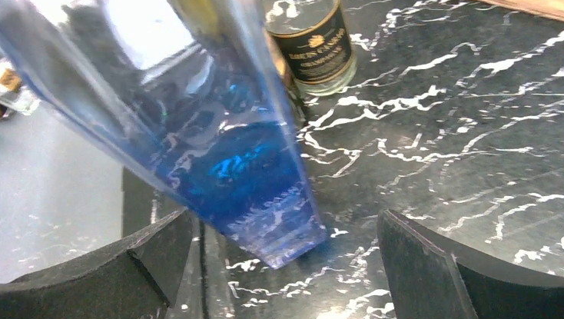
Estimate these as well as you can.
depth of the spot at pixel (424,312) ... 9.7 centimeters.
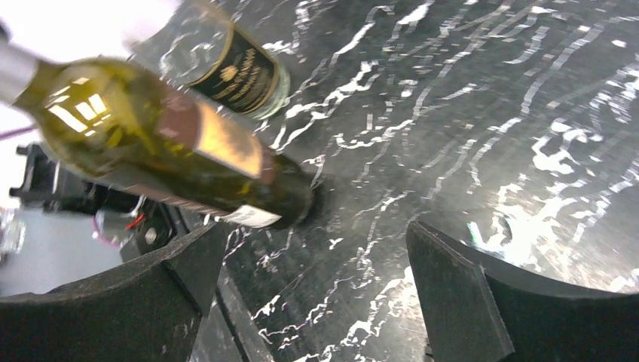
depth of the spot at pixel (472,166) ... 28.1 centimeters.
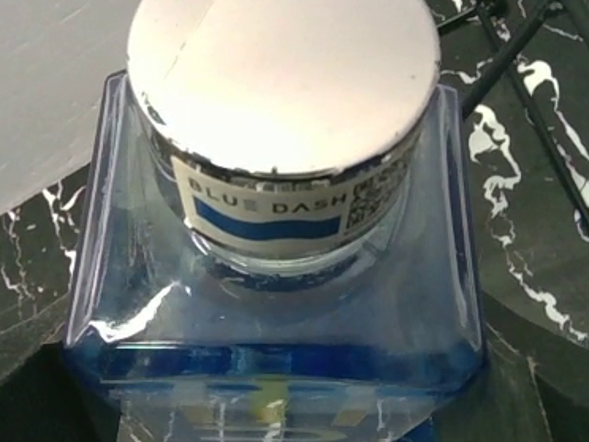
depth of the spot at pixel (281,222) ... 8.0 centimeters.
